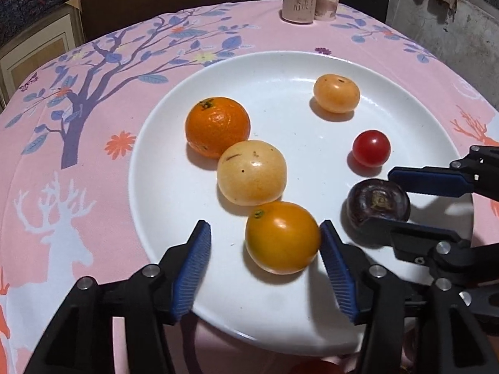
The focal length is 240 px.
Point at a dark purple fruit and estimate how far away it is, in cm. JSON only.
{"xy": [374, 197], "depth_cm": 13.3}
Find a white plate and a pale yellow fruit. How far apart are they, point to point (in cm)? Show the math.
White plate: at (291, 315), depth: about 10.4 cm
Pale yellow fruit: at (251, 171), depth: about 13.1 cm
Offset in the image plane: about 7.7 cm
Depth offset = 13.1 - 10.4 = 2.7 cm
Distance = sqrt(offset in the image plane^2 + depth offset^2) = sqrt(7.7^2 + 2.7^2) = 8.2 cm
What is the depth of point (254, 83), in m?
0.222
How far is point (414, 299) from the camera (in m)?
0.061
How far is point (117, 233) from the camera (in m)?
0.139
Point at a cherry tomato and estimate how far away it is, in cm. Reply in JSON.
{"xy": [370, 147], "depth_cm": 16.0}
